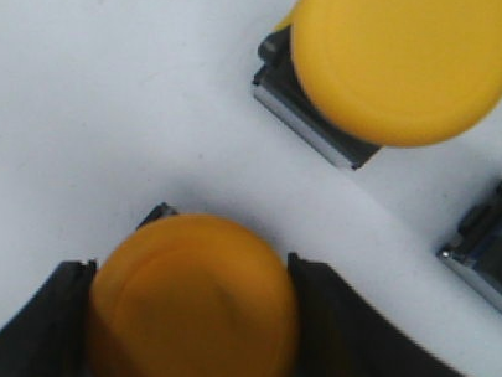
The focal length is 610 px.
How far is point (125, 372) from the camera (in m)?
0.104
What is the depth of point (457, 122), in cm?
10.3
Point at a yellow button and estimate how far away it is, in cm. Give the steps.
Position in the image: (191, 339)
Endpoints: (87, 328), (296, 328)
Size in pixels = 296 - 87 = 209 px
True size ≈ 3.7 cm
Distance from the camera = focal length × true size / size in pixels = 610 × 3.7 / 209 = 10.8 cm
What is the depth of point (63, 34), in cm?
18.2
